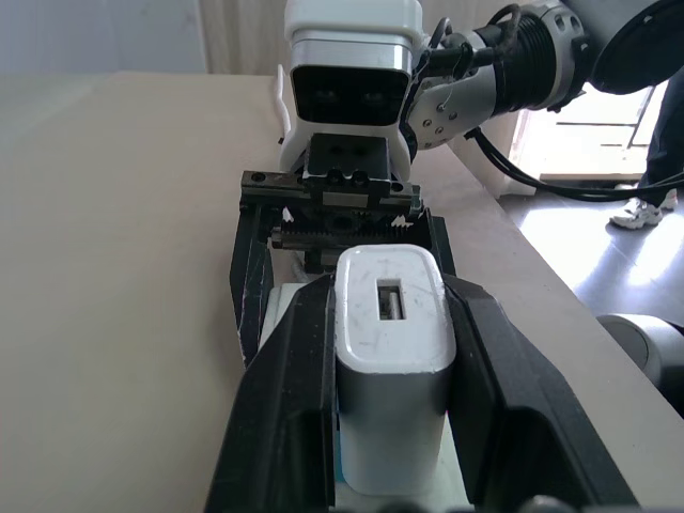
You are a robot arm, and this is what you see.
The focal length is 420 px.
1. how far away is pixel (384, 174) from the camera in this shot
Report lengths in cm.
16.5 cm
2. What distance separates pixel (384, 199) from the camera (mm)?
171 mm
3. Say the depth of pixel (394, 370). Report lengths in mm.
72 mm
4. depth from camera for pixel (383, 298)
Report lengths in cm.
9.2 cm
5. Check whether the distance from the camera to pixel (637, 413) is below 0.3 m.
yes
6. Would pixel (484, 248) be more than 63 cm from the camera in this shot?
no
